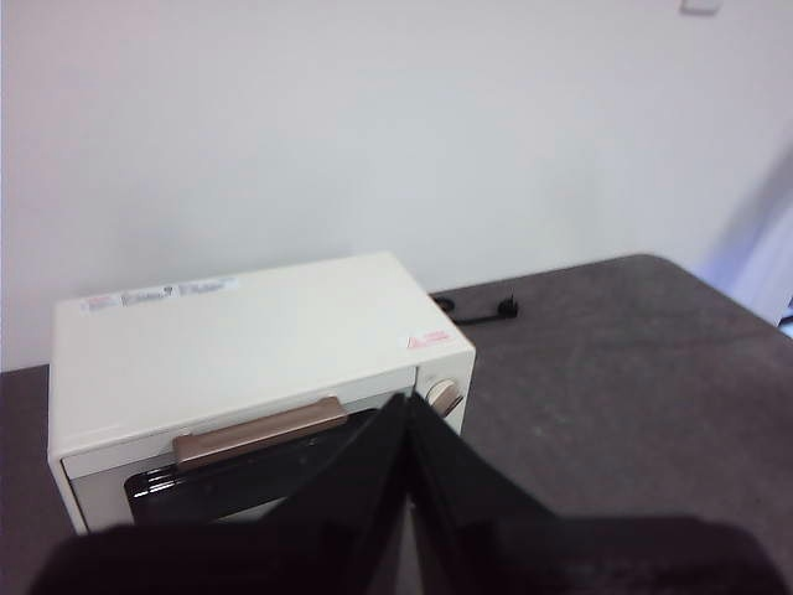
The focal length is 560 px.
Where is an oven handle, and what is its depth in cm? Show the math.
Position in the image: (218, 445)
Edges: (175, 455), (344, 410)
Size in pixels = sqrt((344 - 175)^2 + (455 - 410)^2) = 175 px
Actual size ≈ 13.2 cm
Distance from the camera = focal length * actual size / size in pixels = 560 * 13.2 / 175 = 42.2 cm
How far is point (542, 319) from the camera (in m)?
0.947
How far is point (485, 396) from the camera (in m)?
0.779
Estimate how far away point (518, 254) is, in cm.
103.3
